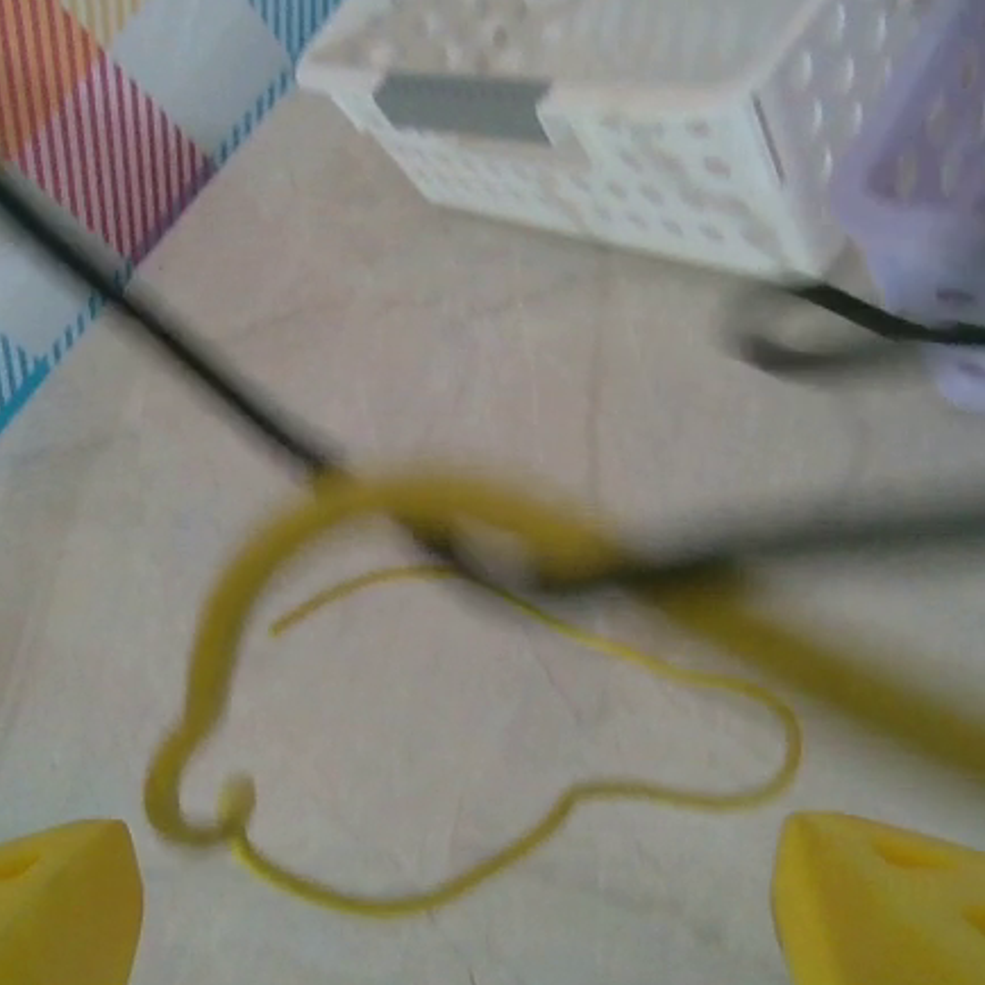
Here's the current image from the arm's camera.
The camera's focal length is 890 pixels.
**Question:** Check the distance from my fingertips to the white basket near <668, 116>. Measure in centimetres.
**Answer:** 19 cm

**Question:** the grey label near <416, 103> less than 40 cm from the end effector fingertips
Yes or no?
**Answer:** yes

